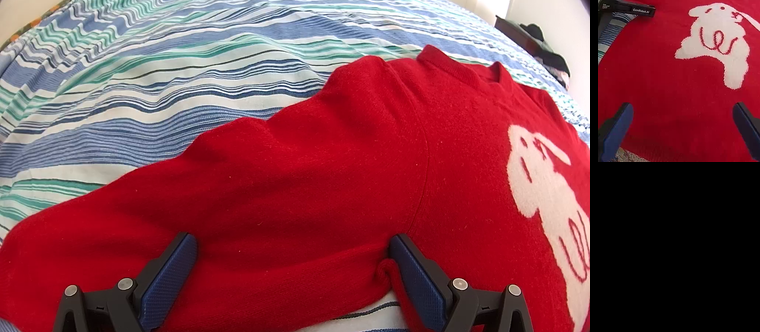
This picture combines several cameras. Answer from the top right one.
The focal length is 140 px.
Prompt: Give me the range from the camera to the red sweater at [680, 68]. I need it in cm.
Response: 20

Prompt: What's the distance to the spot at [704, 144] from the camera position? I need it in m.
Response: 0.16

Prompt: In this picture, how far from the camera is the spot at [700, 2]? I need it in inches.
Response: 11

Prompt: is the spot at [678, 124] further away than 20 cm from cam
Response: No

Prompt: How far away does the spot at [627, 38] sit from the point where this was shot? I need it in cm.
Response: 22

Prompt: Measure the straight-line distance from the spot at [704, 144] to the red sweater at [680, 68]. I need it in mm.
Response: 109

